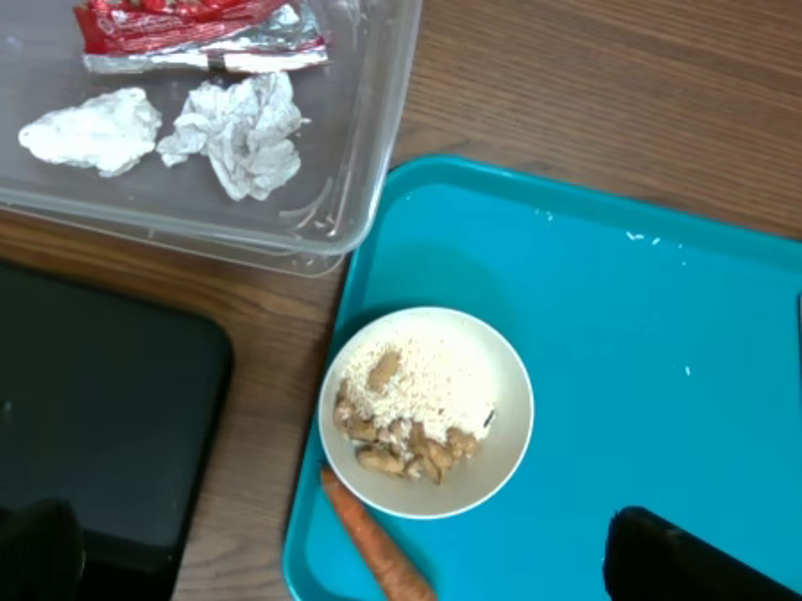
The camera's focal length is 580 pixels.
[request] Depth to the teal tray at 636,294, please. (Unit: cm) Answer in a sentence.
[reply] The range from the camera to the teal tray at 636,294 is 36.8 centimetres.
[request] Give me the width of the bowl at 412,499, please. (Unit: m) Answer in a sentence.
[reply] For the bowl at 412,499, the width is 0.121 metres.
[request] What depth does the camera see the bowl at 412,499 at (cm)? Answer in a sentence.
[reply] The bowl at 412,499 appears at a camera distance of 33.8 centimetres.
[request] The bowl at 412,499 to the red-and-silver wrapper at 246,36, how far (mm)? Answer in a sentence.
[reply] In the real scene, the bowl at 412,499 and the red-and-silver wrapper at 246,36 are separated by 272 millimetres, point to point.
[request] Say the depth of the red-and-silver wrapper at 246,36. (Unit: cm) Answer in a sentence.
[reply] The camera sees the red-and-silver wrapper at 246,36 at a depth of 30.7 centimetres.
